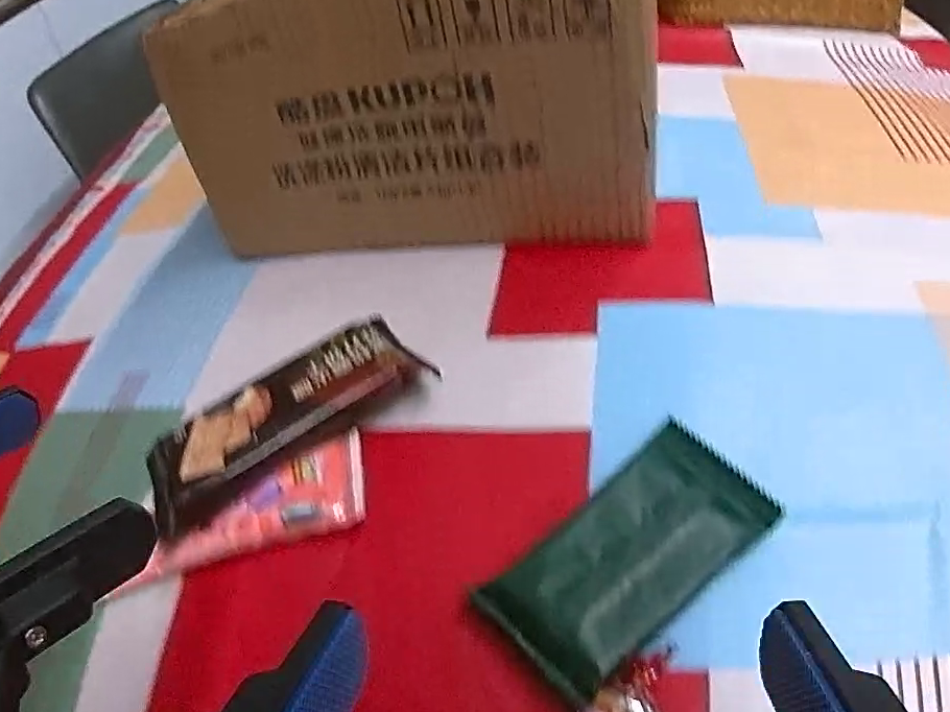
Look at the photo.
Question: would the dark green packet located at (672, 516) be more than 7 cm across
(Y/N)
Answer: N.

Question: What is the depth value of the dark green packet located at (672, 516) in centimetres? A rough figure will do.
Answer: About 20 cm.

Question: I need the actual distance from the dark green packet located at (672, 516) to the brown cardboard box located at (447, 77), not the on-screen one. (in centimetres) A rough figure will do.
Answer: About 19 cm.

